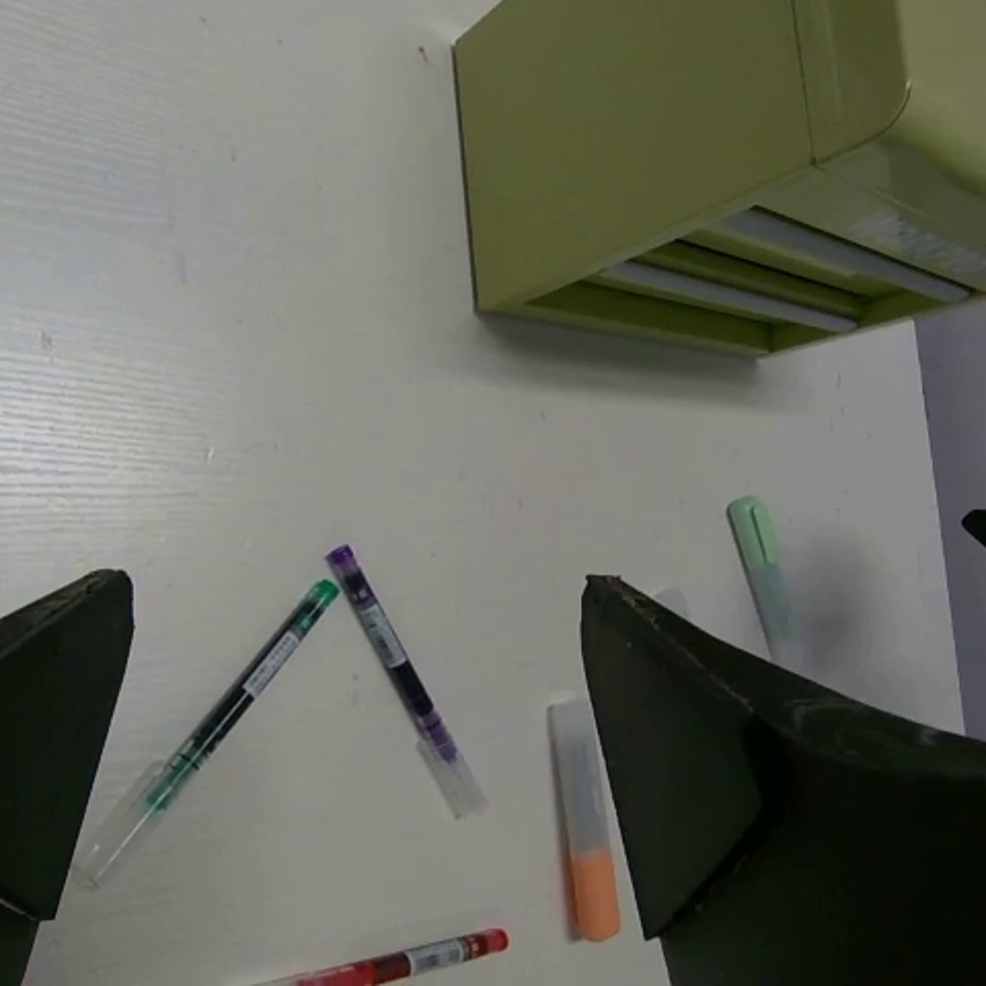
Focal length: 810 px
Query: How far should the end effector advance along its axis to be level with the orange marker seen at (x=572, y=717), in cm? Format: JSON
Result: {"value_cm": 10}
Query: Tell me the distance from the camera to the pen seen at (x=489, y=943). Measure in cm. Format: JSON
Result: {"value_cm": 37}
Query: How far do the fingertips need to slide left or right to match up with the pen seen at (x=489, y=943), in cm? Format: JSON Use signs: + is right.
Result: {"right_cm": 6}
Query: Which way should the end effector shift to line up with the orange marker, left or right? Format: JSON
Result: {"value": "right"}
